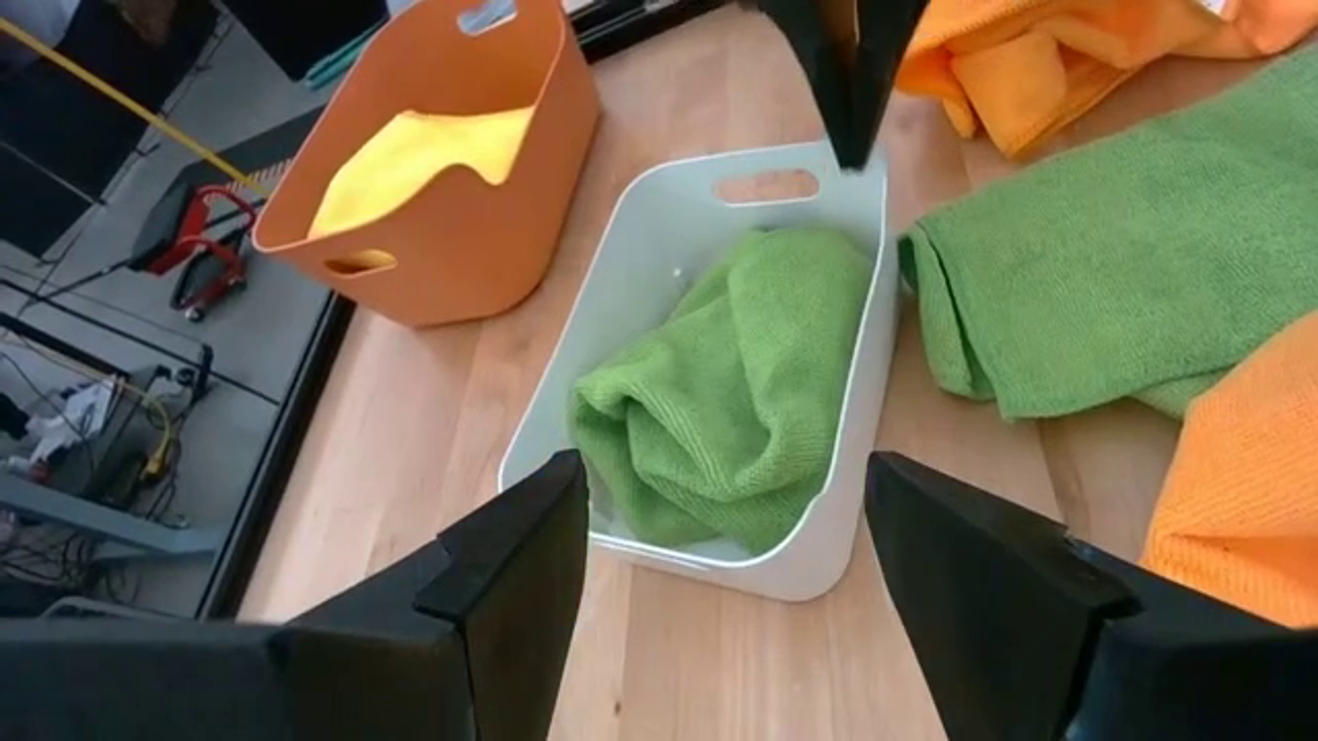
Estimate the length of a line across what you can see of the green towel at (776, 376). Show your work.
True size ≈ 14.0 cm
Edge pixels: (621, 511), (864, 301)
Size in pixels = √((864 - 621)² + (511 - 301)²) = 321 px
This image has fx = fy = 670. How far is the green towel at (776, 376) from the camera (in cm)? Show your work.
Depth = focal length × true size / size in pixels = 670 × 14.0 / 321 = 29.2 cm
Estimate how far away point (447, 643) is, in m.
0.056
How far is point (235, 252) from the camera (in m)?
3.260
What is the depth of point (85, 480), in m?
2.523
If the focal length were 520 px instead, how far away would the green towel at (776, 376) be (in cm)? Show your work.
Depth = focal length × true size / size in pixels = 520 × 14.0 / 321 = 22.7 cm
